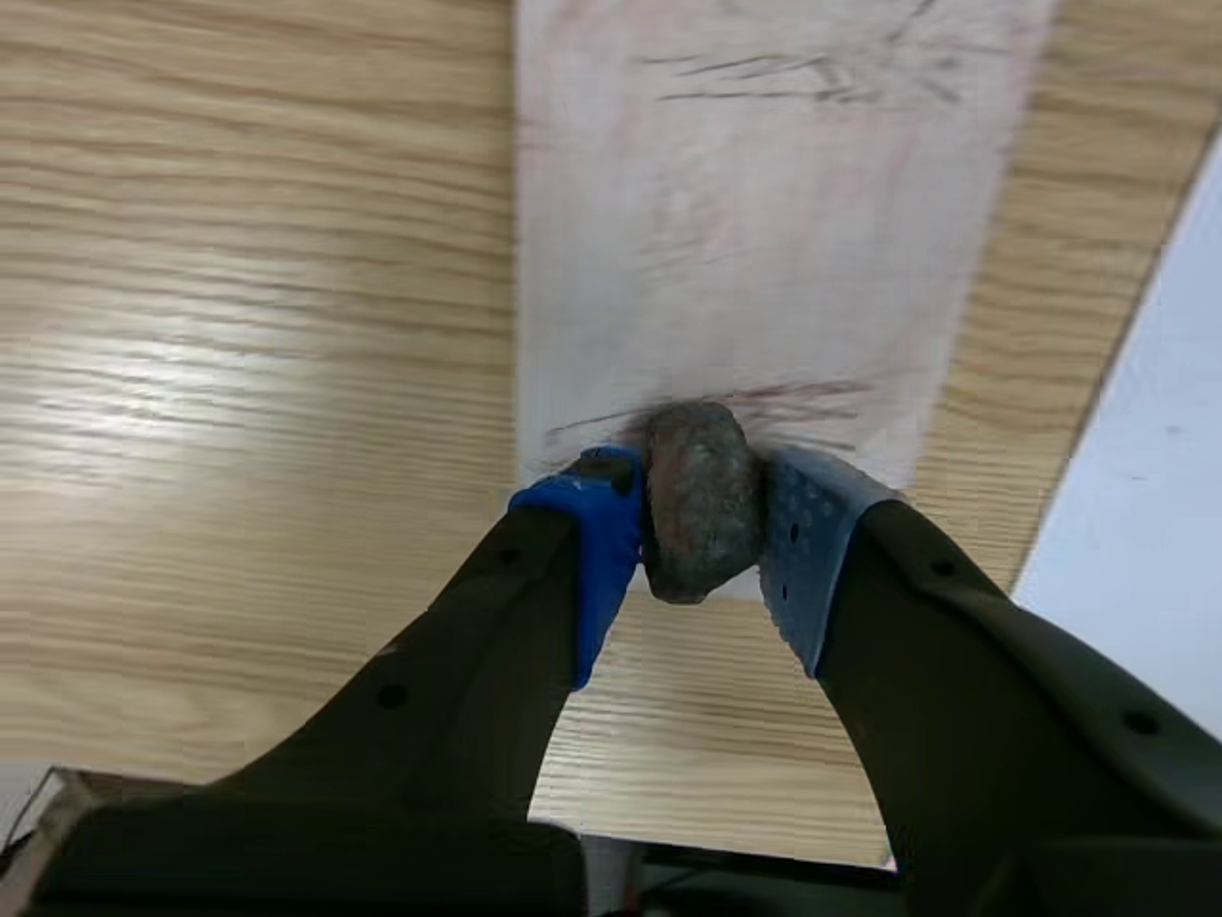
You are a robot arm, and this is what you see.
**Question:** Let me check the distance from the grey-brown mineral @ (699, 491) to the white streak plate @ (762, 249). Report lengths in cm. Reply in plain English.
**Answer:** Estimated: 4.4 centimetres.

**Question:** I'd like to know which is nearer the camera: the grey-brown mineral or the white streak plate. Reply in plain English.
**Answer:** The white streak plate, I think.

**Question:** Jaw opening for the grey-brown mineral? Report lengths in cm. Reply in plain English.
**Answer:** Just about 2.0 centimetres.

